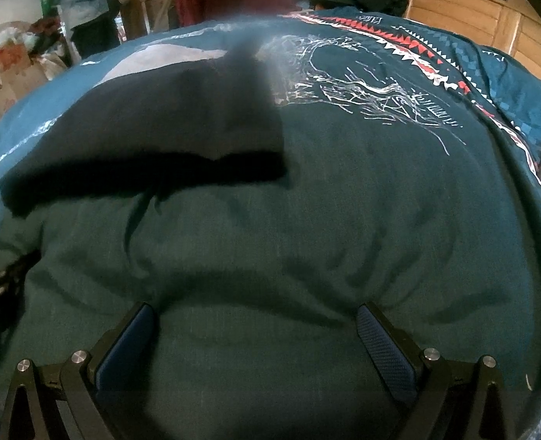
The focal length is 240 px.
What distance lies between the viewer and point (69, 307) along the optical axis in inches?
3.21

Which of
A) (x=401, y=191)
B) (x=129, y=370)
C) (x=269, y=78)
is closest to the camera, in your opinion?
(x=129, y=370)

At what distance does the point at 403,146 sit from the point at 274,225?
110 mm

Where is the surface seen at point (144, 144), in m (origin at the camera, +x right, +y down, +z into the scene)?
(-0.071, -0.044, 0.117)

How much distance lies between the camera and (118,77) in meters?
0.209

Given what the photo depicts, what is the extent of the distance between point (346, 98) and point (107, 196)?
0.200 metres

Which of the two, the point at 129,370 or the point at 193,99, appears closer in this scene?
the point at 129,370

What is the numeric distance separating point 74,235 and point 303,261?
130mm

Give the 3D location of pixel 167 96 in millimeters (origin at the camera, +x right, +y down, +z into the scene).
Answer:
(-75, -94, 149)

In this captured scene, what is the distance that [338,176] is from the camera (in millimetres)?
126

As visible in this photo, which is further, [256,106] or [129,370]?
[256,106]

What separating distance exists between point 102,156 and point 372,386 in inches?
7.15

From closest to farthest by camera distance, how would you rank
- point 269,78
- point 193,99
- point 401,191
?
1. point 401,191
2. point 193,99
3. point 269,78

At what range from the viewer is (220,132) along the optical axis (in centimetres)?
12.6

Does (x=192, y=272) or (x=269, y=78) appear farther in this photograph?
(x=269, y=78)

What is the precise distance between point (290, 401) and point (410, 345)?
0.049 meters

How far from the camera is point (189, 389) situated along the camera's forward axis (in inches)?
2.85

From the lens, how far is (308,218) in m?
0.110

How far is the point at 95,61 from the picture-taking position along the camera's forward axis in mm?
519

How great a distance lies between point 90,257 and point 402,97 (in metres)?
0.280

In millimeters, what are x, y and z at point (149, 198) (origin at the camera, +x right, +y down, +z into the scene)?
(-67, -13, 121)

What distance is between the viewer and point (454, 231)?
101 millimetres

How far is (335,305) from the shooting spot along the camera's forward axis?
3.57 inches
